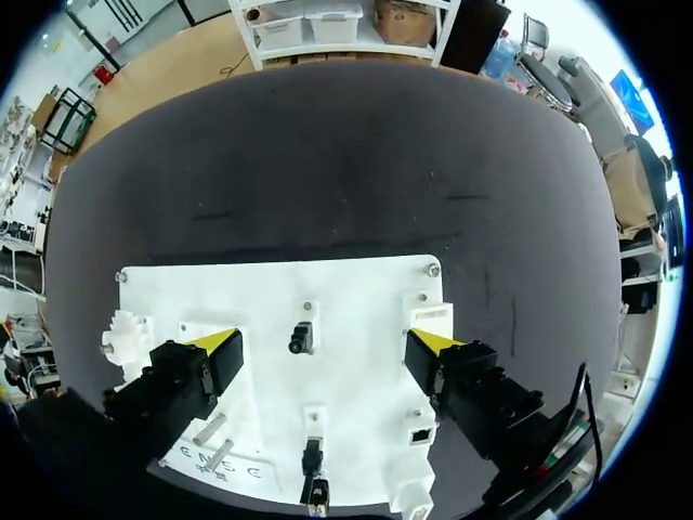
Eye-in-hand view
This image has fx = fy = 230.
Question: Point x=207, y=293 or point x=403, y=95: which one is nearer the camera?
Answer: point x=207, y=293

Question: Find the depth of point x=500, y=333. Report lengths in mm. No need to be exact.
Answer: 148

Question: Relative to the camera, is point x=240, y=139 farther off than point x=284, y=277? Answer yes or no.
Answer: yes

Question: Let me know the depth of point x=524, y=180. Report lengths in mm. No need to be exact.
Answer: 165

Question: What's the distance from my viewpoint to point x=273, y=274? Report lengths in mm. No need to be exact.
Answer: 153

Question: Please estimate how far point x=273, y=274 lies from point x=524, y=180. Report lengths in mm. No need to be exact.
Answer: 253

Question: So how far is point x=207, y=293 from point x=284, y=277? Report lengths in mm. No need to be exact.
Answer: 63

